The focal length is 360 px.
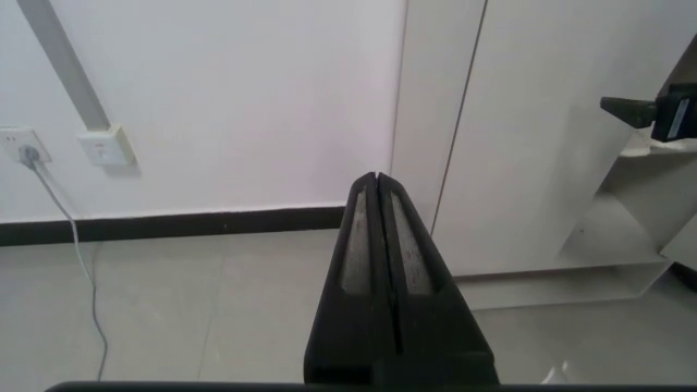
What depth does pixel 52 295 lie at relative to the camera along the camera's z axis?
59.8 centimetres

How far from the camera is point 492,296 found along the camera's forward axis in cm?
61.2

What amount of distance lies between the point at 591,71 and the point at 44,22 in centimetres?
61.5

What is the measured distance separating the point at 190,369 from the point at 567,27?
625mm

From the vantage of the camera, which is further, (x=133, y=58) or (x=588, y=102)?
(x=133, y=58)

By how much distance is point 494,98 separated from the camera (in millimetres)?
325

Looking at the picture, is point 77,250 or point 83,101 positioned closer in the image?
point 83,101

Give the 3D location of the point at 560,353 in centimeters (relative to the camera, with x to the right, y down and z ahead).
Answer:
(35.3, 24.7, 56.8)

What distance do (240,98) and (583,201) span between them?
0.49 m

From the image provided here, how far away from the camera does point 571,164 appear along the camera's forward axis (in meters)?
0.40

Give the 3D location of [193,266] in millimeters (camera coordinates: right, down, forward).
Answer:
(-274, 116, 638)

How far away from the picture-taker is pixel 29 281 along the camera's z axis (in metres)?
0.61

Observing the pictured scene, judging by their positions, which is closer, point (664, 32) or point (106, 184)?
point (664, 32)

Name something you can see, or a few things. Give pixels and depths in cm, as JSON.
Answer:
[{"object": "cabinet", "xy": [523, 142], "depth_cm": 36.4}]

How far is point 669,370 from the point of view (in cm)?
55.8

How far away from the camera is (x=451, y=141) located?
1.170ft

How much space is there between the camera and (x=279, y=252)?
0.66 meters

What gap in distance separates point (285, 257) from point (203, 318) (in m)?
0.17
